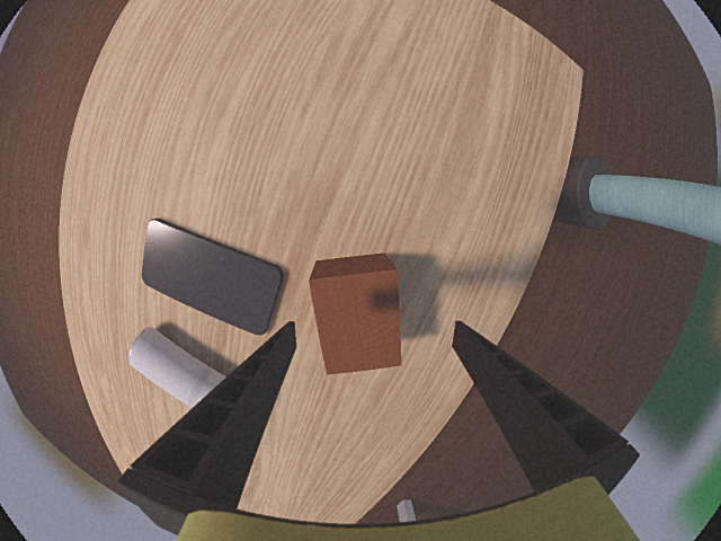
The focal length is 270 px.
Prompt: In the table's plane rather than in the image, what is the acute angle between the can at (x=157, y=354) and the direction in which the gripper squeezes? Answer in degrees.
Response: 34

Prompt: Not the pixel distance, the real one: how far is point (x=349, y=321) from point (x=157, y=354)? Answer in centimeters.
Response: 20.8

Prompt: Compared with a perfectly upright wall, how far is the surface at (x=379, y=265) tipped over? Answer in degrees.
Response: 0

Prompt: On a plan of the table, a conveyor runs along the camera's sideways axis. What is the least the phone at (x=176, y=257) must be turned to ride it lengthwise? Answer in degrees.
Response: 22

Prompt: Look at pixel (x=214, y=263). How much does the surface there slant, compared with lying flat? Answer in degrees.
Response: 0

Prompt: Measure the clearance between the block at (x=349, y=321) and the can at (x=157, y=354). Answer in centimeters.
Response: 11.1

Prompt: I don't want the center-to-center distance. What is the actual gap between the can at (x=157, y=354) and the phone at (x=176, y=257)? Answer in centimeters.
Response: 4.4

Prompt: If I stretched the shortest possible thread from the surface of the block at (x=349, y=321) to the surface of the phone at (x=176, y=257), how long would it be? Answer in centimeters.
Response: 3.1

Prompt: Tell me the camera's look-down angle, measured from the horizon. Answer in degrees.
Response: 73

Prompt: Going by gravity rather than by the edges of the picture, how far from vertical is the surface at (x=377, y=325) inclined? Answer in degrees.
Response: 90

